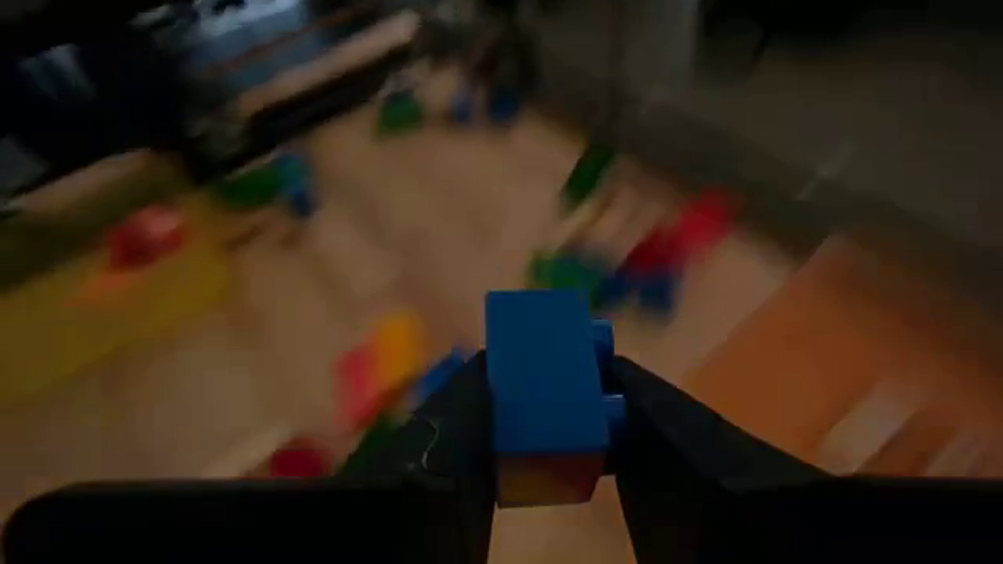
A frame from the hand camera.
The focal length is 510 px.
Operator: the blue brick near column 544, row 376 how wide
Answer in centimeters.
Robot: 1.9 cm.
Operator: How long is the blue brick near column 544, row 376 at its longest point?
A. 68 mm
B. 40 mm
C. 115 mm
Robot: B.
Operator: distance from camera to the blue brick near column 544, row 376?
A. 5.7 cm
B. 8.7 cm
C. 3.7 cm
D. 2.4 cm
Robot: B.
